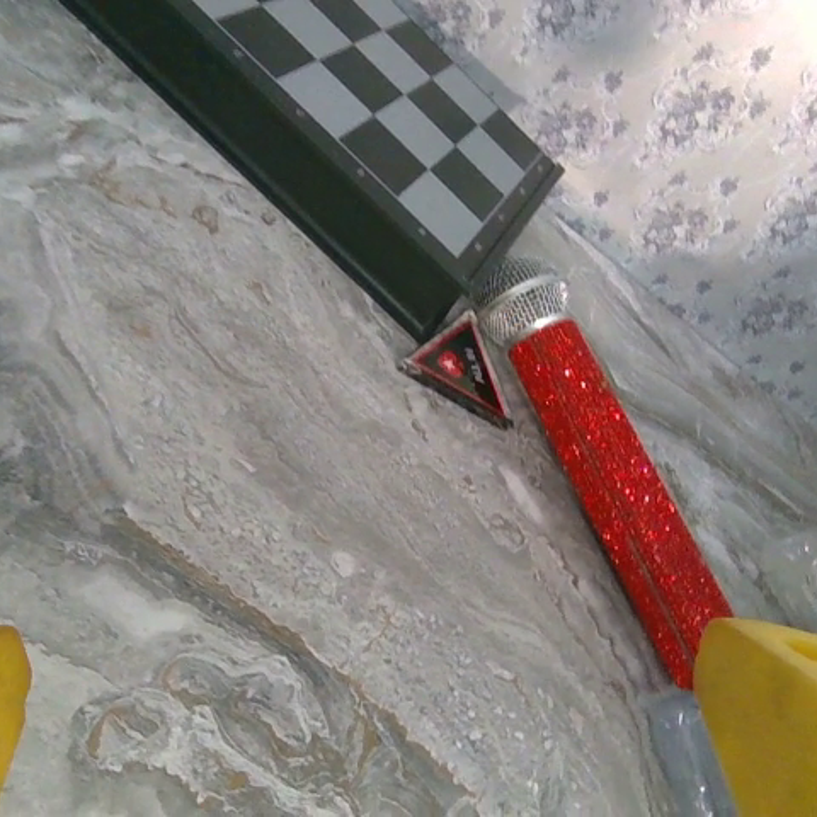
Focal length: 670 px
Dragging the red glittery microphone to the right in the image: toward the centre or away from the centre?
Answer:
away from the centre
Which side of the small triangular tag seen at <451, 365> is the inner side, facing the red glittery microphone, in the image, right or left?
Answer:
right
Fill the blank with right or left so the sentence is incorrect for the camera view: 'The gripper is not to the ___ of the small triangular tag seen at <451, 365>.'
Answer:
left
